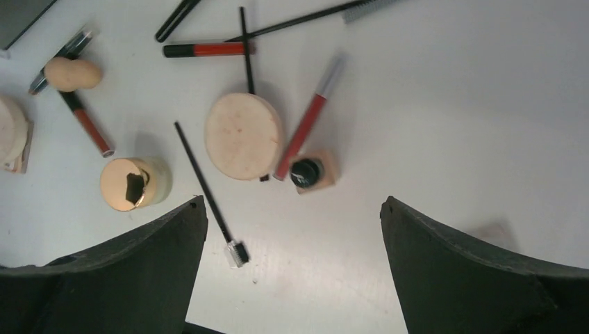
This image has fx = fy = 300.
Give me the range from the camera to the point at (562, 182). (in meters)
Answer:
0.258 meters
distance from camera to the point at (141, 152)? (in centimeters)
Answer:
35.1 centimeters
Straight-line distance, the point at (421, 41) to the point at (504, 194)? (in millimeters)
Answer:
159 millimeters
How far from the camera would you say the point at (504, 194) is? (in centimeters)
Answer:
26.9 centimeters
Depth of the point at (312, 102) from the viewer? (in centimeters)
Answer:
29.2 centimeters
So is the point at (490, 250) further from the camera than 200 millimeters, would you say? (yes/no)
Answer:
no
